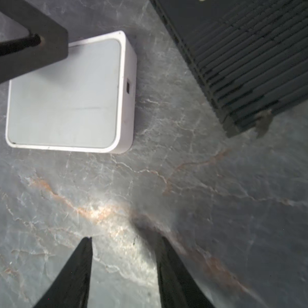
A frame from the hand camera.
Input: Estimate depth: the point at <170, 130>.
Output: Roughly 11.5 centimeters
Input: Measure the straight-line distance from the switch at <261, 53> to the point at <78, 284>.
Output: Roughly 11.5 centimeters
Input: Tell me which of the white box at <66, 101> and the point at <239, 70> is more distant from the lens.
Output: The white box at <66, 101>
